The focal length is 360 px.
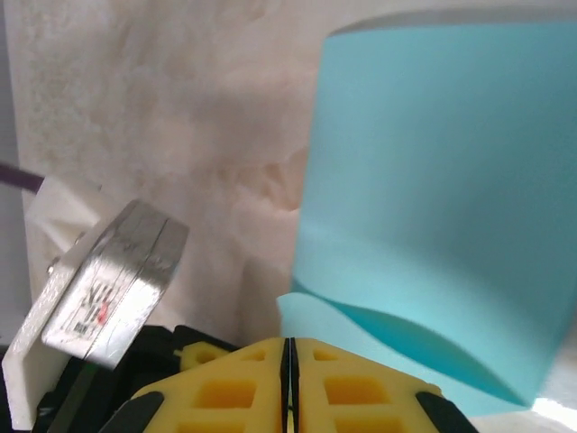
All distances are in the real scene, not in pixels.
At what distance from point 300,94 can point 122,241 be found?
9.0cm

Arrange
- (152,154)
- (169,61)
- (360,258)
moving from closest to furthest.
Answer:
1. (360,258)
2. (169,61)
3. (152,154)

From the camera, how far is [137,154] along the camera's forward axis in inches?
9.75

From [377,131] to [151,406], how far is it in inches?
4.17

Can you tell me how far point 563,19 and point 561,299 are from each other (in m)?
0.072

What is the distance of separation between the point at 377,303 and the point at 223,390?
0.078m

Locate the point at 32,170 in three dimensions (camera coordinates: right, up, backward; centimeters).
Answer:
(-32.5, 6.3, -44.5)

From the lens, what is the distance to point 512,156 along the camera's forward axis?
0.098m

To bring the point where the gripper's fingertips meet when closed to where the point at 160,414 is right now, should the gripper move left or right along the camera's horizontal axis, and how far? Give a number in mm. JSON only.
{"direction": "left", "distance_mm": 21}

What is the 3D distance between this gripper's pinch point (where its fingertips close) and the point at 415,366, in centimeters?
5.7

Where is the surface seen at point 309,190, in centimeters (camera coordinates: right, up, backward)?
(0.9, 1.2, -14.8)

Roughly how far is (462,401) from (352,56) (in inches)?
4.89

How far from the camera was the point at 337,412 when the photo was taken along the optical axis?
0.057 meters

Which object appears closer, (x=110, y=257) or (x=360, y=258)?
(x=110, y=257)

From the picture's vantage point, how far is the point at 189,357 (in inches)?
6.02

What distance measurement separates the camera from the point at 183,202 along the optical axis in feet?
0.705

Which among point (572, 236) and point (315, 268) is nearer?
point (572, 236)

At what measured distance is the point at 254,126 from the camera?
0.166 m

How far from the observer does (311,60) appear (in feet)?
0.460

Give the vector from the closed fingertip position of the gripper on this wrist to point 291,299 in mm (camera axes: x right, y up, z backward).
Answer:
(1, -1, -69)

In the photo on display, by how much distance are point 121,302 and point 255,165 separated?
8.7 cm

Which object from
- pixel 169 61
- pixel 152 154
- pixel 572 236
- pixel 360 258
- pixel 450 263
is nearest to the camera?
pixel 572 236

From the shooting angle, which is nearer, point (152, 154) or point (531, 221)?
point (531, 221)

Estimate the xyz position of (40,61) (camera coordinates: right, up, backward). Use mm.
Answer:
(-266, 170, -375)

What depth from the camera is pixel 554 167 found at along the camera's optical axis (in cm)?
9.2

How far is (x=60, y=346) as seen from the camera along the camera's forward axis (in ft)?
0.361

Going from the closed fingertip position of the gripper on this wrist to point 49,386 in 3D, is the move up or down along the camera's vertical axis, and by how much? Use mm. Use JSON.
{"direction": "down", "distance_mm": 25}
